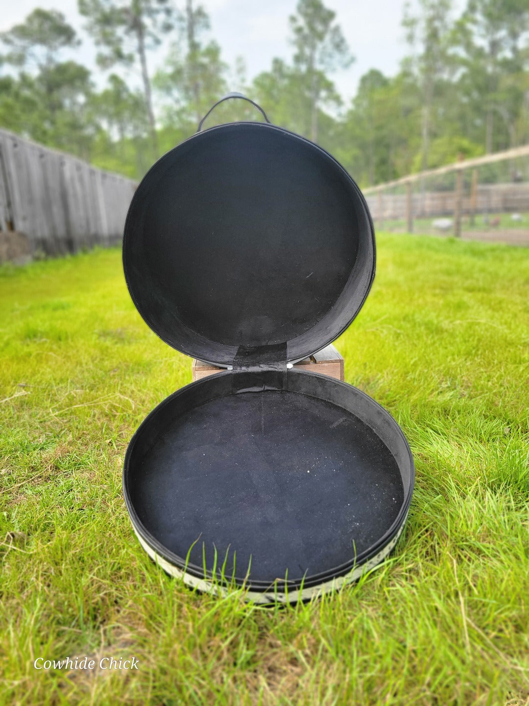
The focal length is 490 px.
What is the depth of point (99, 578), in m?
0.640
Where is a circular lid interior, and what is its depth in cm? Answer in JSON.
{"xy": [248, 243], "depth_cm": 90.3}
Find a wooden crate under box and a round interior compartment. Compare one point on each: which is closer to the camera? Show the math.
Wooden crate under box: pixel (309, 364), depth ≈ 94.3 cm
Round interior compartment: pixel (268, 479), depth ≈ 75.8 cm
Depths: 75.8 < 94.3
Closer to the camera: round interior compartment
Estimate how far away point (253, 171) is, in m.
0.856
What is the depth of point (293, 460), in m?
0.791
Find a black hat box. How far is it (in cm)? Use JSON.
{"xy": [260, 418], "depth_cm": 88.0}
